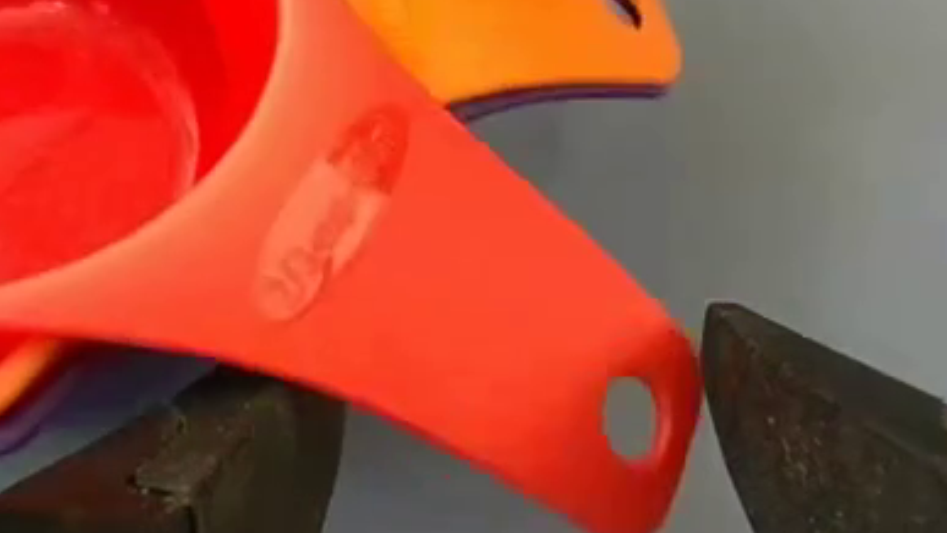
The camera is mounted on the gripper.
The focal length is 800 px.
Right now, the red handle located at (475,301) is 2.9 centimetres from the gripper tips.
